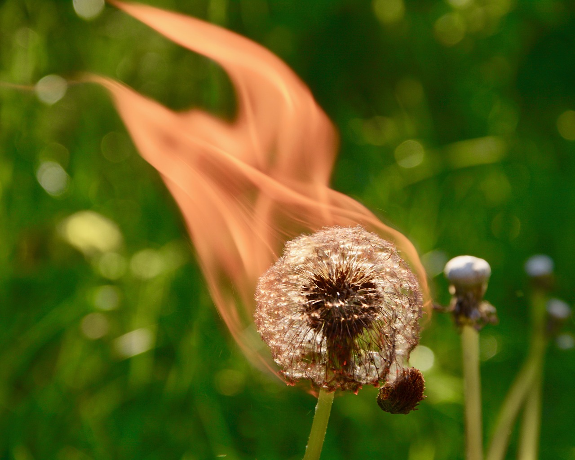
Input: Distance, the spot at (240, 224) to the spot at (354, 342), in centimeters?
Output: That's roughly 7.0 cm.
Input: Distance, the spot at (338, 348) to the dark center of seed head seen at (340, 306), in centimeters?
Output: That's roughly 1.2 cm.
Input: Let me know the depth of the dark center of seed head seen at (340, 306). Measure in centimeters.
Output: The dark center of seed head seen at (340, 306) sits about 23.1 cm away.
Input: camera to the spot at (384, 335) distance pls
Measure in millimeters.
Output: Somewhere near 229 mm.
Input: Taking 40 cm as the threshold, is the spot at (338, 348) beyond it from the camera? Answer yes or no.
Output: No.
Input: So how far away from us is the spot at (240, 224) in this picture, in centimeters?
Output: I'd estimate 28.0 cm.
